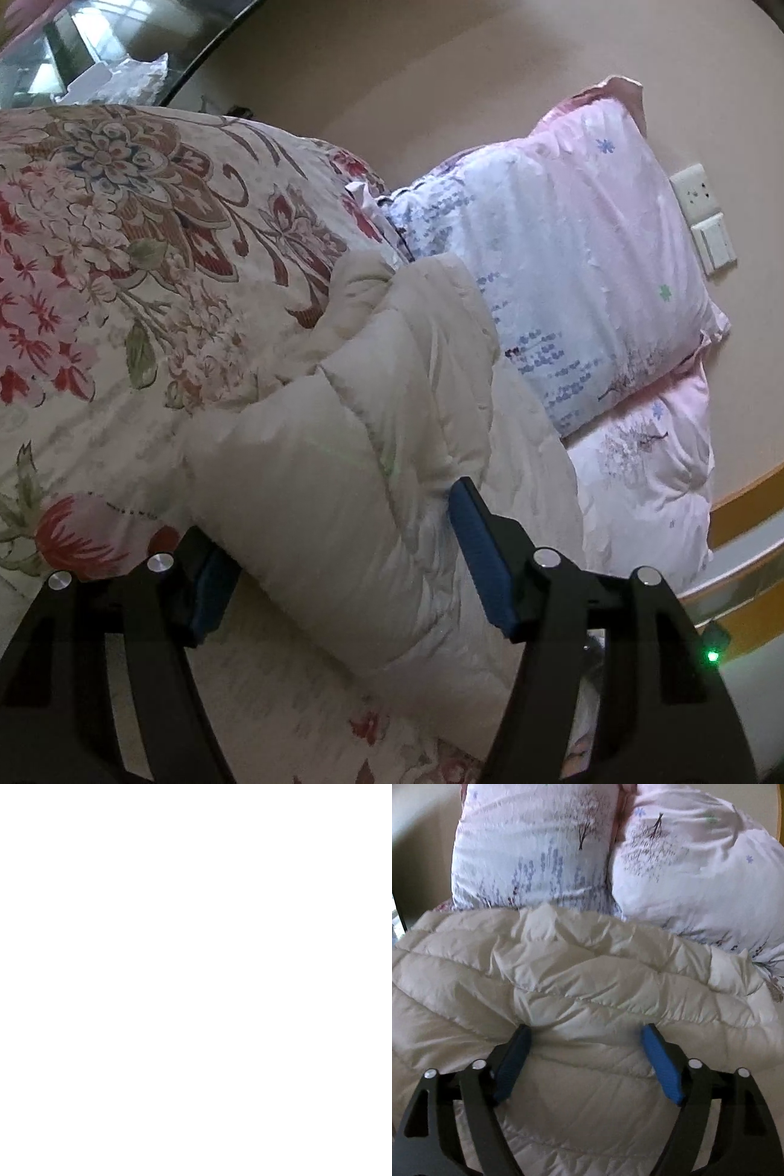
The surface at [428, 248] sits 0.399 meters from the camera.
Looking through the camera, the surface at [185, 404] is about 0.110 meters away.
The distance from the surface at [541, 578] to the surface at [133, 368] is 0.127 meters.
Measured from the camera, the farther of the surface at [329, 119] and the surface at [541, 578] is the surface at [329, 119].
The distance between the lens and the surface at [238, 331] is 0.148 meters.
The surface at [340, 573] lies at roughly 0.087 meters from the camera.
